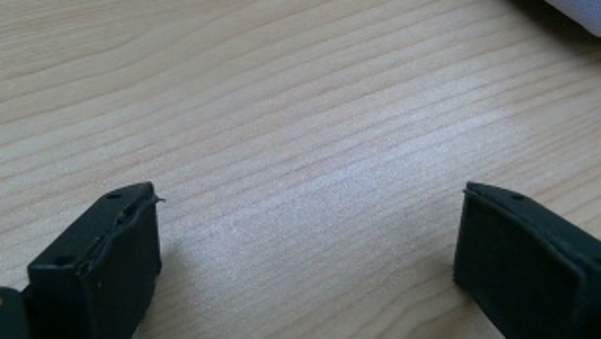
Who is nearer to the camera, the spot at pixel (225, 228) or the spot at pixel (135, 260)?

The spot at pixel (135, 260)

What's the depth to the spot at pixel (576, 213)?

~4.7 in

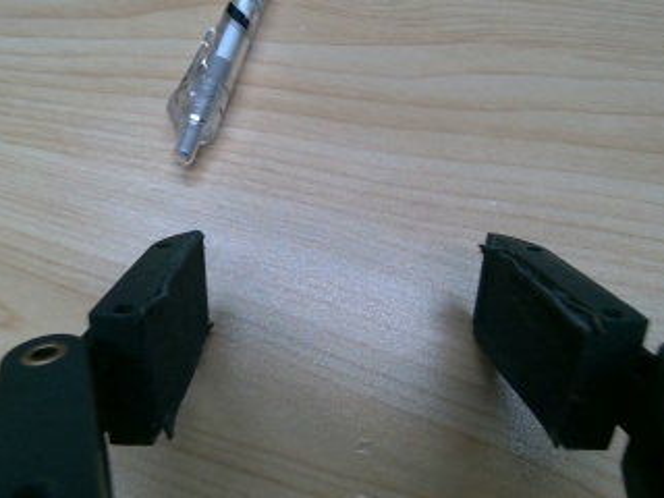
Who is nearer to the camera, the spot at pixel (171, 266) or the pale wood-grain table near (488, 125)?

The spot at pixel (171, 266)

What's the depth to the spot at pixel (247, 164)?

~5.1 in

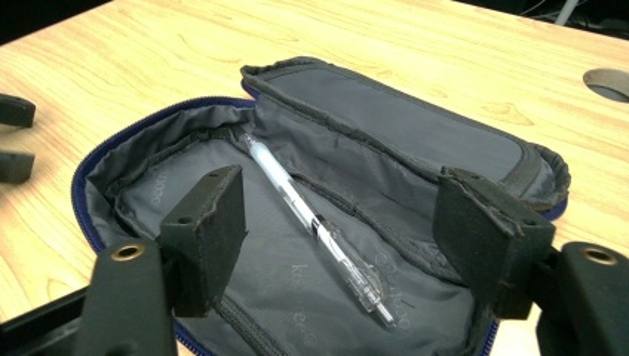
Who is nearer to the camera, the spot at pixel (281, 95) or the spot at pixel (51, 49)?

The spot at pixel (281, 95)

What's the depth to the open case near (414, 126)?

~8.1 in

